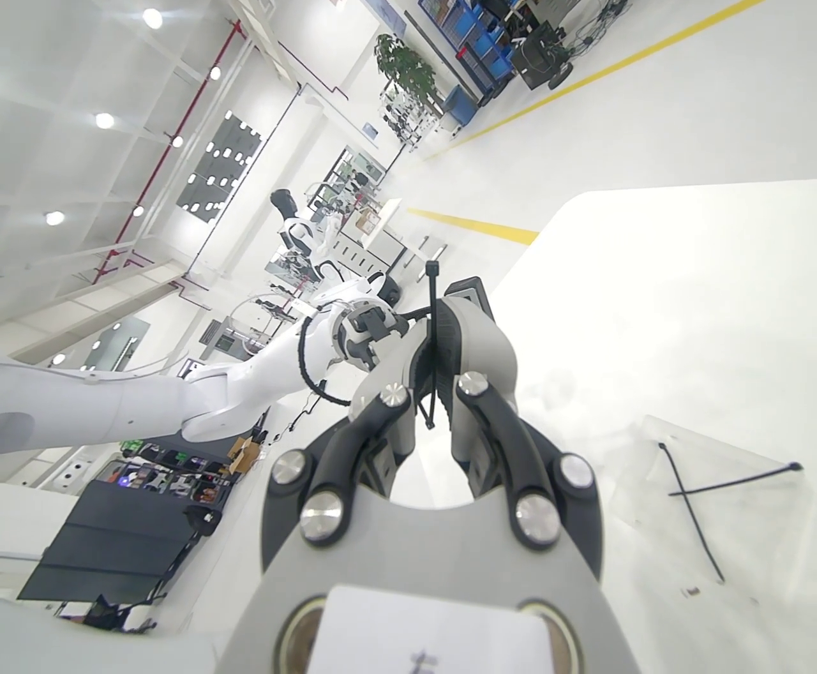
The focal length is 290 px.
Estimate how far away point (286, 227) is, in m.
2.559
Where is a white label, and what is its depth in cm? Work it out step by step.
Pixel: (370, 630)
Edge pixels: (319, 629), (547, 629)
Span in pixels = 547 - 319 = 228 px
Actual span ~ 3.6 cm
Depth = focal length * actual span / span in pixels = 290 * 3.6 / 228 = 4.6 cm
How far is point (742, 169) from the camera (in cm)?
105.8
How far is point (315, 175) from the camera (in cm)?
588.7
